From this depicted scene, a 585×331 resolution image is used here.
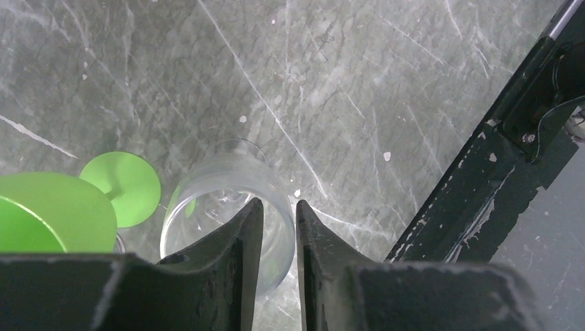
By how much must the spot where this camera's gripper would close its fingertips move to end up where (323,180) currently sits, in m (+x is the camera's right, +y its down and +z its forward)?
(0.040, -0.004, 0.171)

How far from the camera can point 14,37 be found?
25.2 centimetres

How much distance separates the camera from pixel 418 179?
1.112 ft

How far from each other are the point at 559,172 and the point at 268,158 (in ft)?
1.191

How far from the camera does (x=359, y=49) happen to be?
0.303 metres

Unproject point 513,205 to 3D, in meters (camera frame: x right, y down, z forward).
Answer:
(0.273, 0.047, 0.362)

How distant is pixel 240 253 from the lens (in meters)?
0.079

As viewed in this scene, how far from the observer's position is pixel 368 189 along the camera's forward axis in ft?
1.085

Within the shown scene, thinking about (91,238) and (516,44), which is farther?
(516,44)

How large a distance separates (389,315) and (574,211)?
500mm

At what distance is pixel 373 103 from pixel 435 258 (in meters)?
0.202

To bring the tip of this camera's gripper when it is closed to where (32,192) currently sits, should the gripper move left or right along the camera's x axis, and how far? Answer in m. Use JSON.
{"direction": "left", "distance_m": 0.117}

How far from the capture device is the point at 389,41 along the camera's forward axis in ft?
1.008

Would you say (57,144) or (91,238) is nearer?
(91,238)

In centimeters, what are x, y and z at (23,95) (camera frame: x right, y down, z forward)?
(-23.7, -6.3, 26.0)

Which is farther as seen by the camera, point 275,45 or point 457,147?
point 457,147

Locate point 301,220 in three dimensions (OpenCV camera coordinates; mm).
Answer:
(4, 20, 111)

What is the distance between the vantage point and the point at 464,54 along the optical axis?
12.74 inches

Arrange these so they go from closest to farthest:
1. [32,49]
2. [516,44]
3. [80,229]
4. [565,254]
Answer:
[80,229] < [32,49] < [516,44] < [565,254]

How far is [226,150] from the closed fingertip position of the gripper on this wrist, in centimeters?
16.3

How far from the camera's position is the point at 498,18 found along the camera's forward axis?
32.3 centimetres

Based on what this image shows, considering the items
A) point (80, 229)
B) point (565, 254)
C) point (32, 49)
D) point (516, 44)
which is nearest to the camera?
point (80, 229)

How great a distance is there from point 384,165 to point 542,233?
0.790 ft

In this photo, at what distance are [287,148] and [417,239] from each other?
190mm

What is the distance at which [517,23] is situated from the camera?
32.8 cm

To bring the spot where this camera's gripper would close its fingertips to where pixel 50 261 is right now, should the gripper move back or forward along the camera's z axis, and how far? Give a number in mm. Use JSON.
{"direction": "back", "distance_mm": 116}
